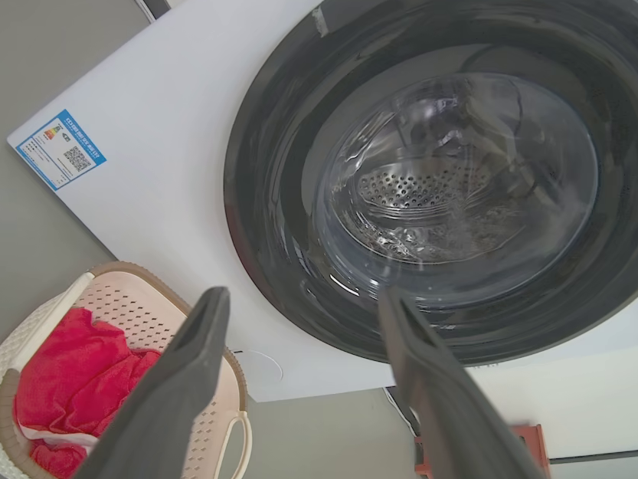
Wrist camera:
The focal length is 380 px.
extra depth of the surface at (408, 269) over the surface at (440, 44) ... 190 millimeters
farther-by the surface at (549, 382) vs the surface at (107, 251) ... 668 millimeters
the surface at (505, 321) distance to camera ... 498 millimeters
